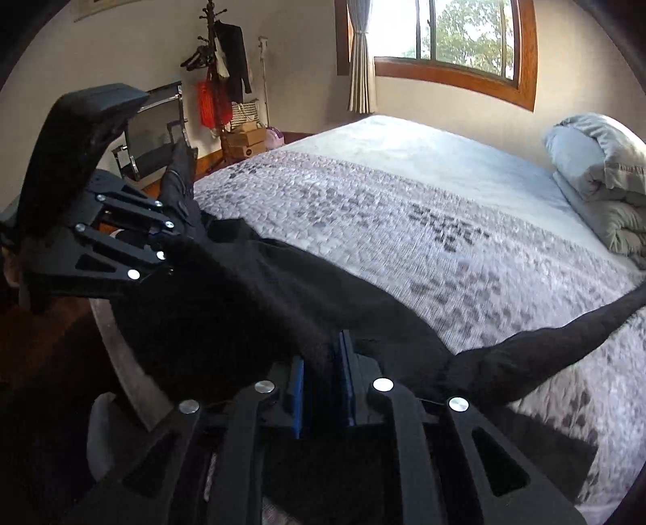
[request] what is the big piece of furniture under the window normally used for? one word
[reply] sleeping
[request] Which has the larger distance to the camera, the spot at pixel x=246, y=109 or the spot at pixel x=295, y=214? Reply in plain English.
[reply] Of the spot at pixel x=246, y=109 and the spot at pixel x=295, y=214, the one farther from the camera is the spot at pixel x=246, y=109.
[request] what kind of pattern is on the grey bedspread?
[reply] a floral or leafy print
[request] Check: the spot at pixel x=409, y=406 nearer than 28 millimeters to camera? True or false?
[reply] False
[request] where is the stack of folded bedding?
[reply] it's on the bed, over at the right side.
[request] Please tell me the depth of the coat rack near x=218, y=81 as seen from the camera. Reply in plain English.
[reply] The distance between the lens and the coat rack near x=218, y=81 is 1556 millimeters.
